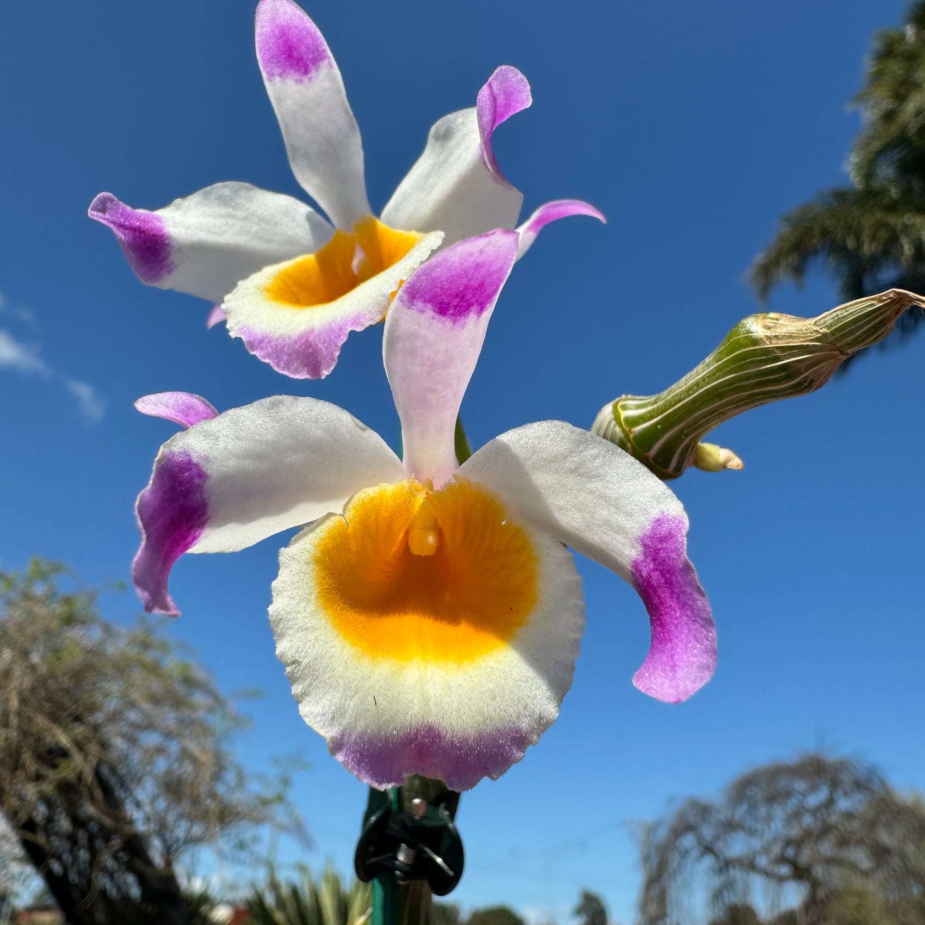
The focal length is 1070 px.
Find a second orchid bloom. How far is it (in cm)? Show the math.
Position in the image: (429, 545)
Edge pixels: (142, 406), (706, 679)
Span in pixels = √((706 - 142)² + (679 - 406)²) = 627 px
Physical span ≈ 8.7 cm
Depth = focal length · physical span / span in pixels = 1070 · 8.7 / 627 = 14.8 cm
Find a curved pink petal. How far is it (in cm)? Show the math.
Position in the image: (250, 482)
Edge pixels: (141, 535), (363, 426)
Span in pixels = √((363 - 141)² + (535 - 426)²) = 247 px
Physical span ≈ 3.4 cm
Depth = focal length · physical span / span in pixels = 1070 · 3.4 / 247 = 14.7 cm
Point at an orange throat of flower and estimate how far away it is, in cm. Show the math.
Position in the image: (424, 573)
Edge pixels: (313, 564), (535, 581)
Span in pixels = √((535 - 313)² + (581 - 564)²) = 223 px
Physical span ≈ 3.2 cm
Depth = focal length · physical span / span in pixels = 1070 · 3.2 / 223 = 15.4 cm
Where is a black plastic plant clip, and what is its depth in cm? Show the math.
Position in the image: (411, 836)
Edge pixels: (372, 788), (451, 891)
Span in pixels = √((451 - 372)² + (891 - 788)²) = 130 px
Physical span ≈ 2.2 cm
Depth = focal length · physical span / span in pixels = 1070 · 2.2 / 130 = 18.1 cm
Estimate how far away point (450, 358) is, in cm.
15.5
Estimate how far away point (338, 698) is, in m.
0.139
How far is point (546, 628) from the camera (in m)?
0.146
